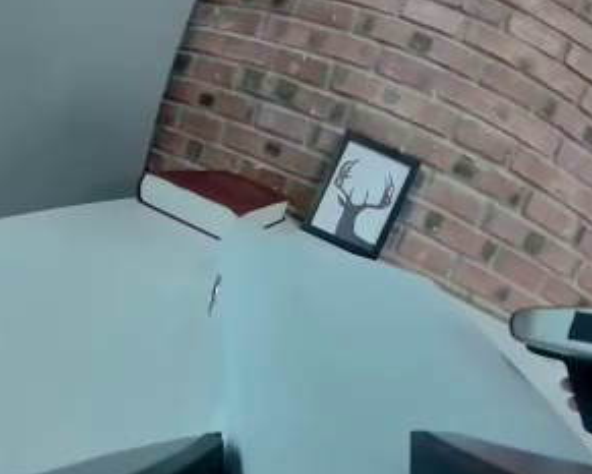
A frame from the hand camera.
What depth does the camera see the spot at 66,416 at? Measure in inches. The camera is 4.8 inches from the spot at 66,416.
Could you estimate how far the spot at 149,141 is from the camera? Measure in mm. About 630 millimeters from the camera.
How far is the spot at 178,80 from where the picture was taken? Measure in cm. Close to 66.9 centimeters.
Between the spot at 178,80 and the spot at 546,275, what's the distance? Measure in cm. I'd say 89.5 centimeters.
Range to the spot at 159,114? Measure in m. It's about 0.699 meters away.
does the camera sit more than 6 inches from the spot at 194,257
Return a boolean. true
